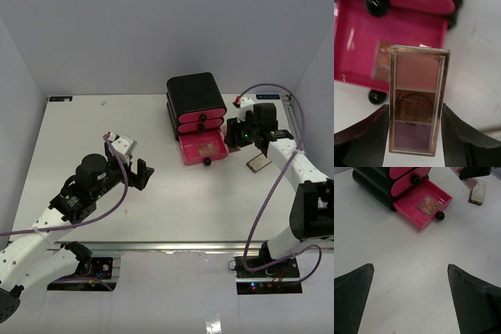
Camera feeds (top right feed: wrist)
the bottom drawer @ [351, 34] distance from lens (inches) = 11
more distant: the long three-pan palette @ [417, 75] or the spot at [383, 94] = spot at [383, 94]
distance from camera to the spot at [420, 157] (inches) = 11
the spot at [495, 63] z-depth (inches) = 11
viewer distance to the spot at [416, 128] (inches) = 6
